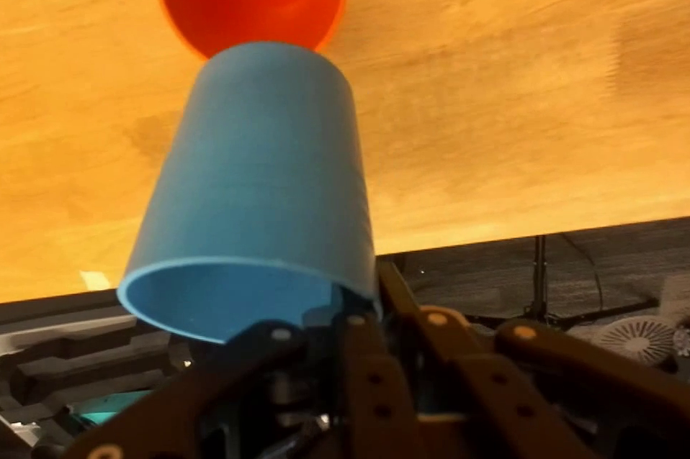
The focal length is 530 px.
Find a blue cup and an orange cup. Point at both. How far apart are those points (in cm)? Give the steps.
Blue cup: pixel (254, 246), depth ≈ 12.7 cm
Orange cup: pixel (225, 12), depth ≈ 26.2 cm
Offset in the image plane ≈ 11.6 cm
Depth offset = 26.2 - 12.7 = 13.5 cm
Straight-line distance = sqrt(offset in the image plane^2 + depth offset^2) = sqrt(11.6^2 + 13.5^2) = 17.8 cm
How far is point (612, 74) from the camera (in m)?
0.290
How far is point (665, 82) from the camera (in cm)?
28.8
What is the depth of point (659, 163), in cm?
31.9
